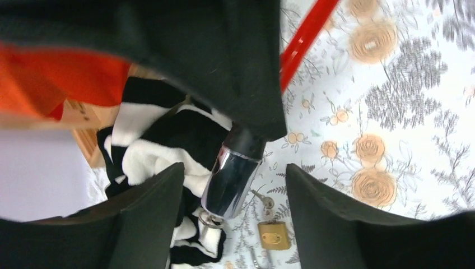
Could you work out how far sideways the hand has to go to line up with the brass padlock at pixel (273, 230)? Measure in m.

0.044 meters to the right.

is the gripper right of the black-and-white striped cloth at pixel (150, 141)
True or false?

True.

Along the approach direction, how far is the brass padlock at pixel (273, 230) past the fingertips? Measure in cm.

2.0 centimeters.

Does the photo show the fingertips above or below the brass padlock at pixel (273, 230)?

Above.

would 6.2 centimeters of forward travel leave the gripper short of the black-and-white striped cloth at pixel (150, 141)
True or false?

True.

